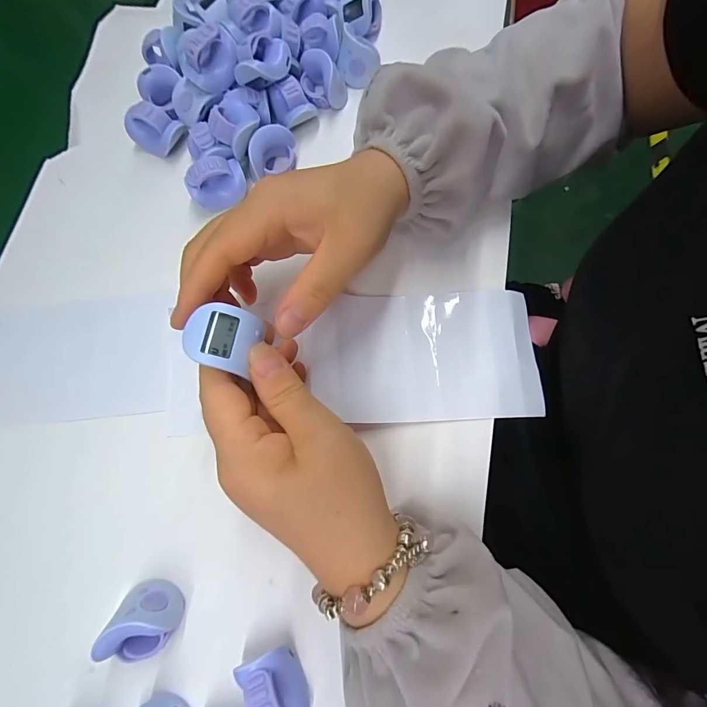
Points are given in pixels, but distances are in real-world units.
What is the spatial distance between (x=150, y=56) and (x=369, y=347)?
1.006ft

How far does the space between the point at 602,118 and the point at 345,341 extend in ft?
0.72

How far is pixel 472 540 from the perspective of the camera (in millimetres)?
182

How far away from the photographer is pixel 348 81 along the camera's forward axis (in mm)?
312

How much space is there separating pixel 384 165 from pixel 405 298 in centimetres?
8.7

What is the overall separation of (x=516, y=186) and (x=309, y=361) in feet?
0.58

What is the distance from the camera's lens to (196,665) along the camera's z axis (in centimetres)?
21.3

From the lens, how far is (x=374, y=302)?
26.1 cm

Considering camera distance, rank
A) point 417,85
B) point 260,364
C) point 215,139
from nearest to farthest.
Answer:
point 260,364
point 417,85
point 215,139

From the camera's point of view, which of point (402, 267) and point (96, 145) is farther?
point (96, 145)

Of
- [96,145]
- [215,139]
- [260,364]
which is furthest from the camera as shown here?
[96,145]

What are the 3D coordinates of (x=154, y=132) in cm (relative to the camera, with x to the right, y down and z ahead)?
(-15.4, -17.1, 29.6)

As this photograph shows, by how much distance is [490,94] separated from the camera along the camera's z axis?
0.22 m

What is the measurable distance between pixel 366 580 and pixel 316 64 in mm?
348

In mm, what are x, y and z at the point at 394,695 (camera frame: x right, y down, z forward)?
(16, 133, 149)

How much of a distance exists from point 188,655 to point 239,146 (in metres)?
0.32

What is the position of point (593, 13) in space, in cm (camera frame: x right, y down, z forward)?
(14.2, -20.1, 22.7)

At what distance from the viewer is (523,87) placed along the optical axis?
8.78 inches

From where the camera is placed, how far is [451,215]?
233 millimetres

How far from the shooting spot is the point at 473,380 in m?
0.25

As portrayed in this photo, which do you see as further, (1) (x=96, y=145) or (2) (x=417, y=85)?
(1) (x=96, y=145)

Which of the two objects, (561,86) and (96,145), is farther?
(96,145)

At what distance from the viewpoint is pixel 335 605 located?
0.536ft
